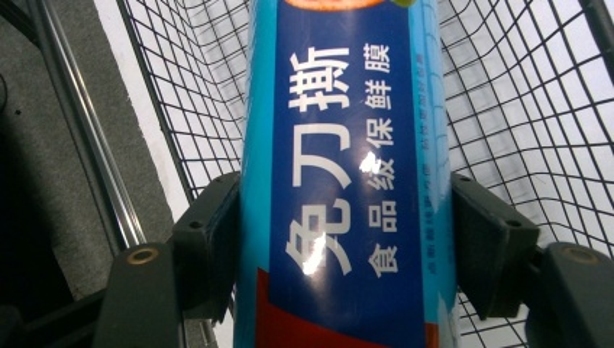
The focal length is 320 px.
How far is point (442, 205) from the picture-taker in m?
0.07

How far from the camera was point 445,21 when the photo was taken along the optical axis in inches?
6.80

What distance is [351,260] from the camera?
0.06 meters

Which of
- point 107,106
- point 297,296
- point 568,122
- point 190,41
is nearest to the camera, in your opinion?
point 297,296

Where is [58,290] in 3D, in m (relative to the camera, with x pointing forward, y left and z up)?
(1.085, 0.866, -0.405)

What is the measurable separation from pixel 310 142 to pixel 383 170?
0.055ft

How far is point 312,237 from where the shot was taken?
0.217 feet

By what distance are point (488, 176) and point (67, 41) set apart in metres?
1.35

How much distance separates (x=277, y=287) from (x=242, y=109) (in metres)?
0.15

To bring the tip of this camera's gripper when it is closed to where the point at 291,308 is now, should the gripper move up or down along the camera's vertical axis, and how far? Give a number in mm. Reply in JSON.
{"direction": "down", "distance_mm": 20}

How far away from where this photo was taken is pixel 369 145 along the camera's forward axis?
6.8cm

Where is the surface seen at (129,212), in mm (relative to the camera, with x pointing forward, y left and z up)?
(1041, 591, -127)

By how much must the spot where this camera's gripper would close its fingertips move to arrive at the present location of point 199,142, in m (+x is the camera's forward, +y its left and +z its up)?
(0.087, 0.079, 0.028)

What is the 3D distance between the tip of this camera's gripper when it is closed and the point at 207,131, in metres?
0.11

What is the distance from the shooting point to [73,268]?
43.85 inches

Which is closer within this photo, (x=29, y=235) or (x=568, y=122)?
(x=568, y=122)

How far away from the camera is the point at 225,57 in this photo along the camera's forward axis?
20.5 centimetres

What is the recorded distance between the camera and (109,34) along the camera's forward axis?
231 mm

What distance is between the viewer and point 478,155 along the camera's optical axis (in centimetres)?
17.7

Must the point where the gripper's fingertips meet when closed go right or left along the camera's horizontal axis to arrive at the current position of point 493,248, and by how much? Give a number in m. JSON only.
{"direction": "right", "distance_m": 0.032}

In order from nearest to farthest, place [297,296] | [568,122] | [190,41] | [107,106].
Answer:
[297,296]
[568,122]
[190,41]
[107,106]

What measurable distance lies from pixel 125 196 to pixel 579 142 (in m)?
1.16

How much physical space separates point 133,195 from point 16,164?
0.52 m

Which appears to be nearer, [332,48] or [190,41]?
[332,48]

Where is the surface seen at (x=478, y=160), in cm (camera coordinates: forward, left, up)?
(17.7, -9.7, 0.8)

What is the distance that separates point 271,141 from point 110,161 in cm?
117.1

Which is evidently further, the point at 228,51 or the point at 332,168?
the point at 228,51
